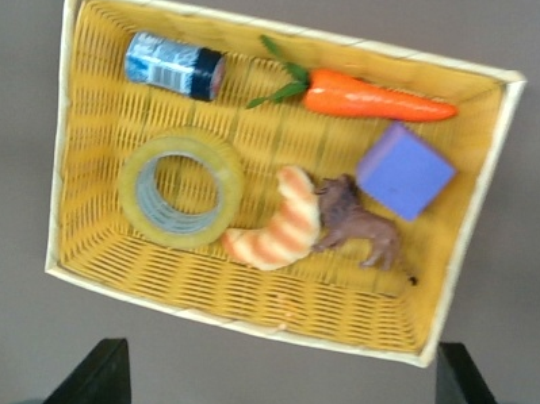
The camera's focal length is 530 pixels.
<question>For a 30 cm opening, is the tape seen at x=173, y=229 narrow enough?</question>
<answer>yep</answer>
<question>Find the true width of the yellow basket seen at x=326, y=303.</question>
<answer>~38 cm</answer>
